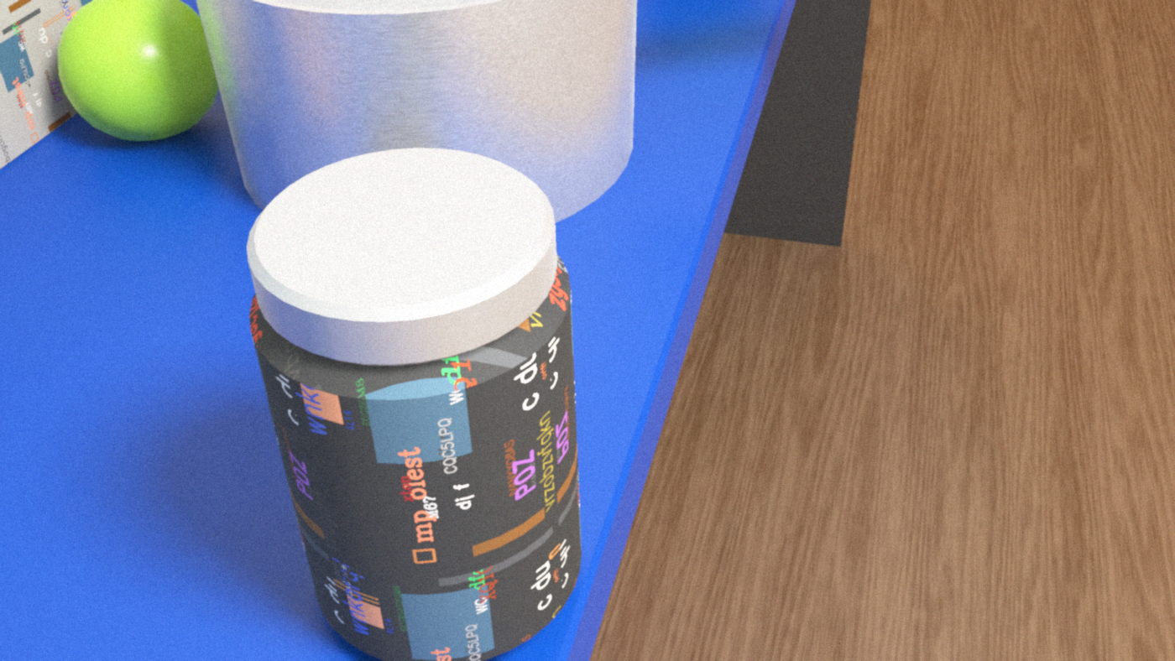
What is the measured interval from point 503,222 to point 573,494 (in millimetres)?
78

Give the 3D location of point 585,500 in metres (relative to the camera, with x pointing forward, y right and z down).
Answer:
(0.360, -0.001, 0.049)

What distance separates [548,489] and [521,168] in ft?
0.61

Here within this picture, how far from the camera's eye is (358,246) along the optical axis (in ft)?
0.86

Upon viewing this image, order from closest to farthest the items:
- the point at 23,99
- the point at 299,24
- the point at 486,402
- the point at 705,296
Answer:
the point at 486,402, the point at 299,24, the point at 23,99, the point at 705,296

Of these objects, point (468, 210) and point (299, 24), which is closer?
point (468, 210)

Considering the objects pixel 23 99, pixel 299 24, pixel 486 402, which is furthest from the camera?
pixel 23 99

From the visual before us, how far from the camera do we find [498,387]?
0.854 feet

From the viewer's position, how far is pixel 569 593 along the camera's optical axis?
323 millimetres

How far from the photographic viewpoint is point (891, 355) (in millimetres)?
1795

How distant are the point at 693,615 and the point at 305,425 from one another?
1222 mm

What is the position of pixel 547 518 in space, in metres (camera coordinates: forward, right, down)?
(0.296, -0.010, 0.045)

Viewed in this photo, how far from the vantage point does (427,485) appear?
269 millimetres

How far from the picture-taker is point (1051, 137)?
227.6 centimetres

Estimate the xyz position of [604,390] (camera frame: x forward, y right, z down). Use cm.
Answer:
(39.8, 0.6, 1.9)

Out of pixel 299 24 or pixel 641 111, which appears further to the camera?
pixel 641 111

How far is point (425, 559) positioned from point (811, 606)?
122.4 cm

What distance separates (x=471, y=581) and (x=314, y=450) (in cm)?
5.0

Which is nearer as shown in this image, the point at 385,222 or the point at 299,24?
the point at 385,222

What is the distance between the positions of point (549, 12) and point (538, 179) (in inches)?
2.54

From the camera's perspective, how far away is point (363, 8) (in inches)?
22.21

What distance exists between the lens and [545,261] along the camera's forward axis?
262mm

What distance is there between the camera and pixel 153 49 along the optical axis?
495mm
